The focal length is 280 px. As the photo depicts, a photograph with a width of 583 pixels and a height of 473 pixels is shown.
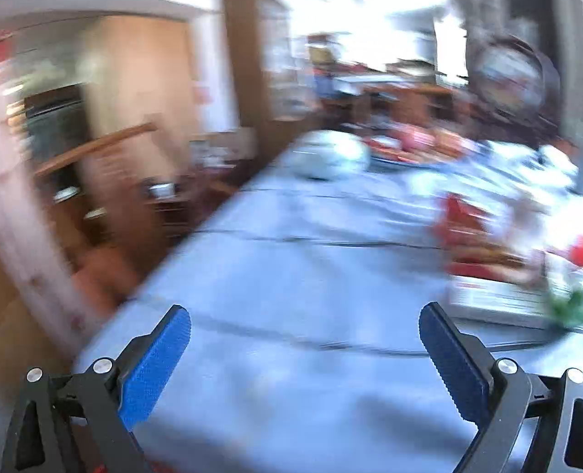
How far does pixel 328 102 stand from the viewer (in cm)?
370.2

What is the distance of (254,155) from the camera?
2.479 meters

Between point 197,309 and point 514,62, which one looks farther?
point 514,62

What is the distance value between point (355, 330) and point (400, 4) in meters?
4.885

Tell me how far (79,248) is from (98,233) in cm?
33.0

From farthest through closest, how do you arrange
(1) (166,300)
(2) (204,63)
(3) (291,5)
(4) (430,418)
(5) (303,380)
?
(3) (291,5) → (2) (204,63) → (1) (166,300) → (5) (303,380) → (4) (430,418)

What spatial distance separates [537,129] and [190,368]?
90.5 cm

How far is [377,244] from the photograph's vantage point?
0.353 meters

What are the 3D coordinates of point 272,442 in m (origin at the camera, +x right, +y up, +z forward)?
(-0.014, -0.134, 0.146)

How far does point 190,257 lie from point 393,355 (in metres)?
0.282

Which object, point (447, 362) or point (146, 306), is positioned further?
point (146, 306)

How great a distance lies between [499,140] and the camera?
58.0 cm

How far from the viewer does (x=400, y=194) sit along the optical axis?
486mm

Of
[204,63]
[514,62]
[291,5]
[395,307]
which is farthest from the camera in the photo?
[291,5]

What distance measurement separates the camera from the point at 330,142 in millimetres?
558

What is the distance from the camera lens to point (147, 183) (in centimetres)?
176.3

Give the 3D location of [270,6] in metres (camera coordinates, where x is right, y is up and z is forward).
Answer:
(-0.232, 2.179, 2.003)

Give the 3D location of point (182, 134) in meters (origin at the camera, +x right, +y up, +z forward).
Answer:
(-0.942, 0.856, 2.160)

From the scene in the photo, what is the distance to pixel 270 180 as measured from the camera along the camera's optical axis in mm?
615

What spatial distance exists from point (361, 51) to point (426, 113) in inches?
161.60

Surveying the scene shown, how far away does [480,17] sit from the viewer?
67.95 inches

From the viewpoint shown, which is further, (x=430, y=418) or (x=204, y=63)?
(x=204, y=63)

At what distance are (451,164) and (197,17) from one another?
2584 mm
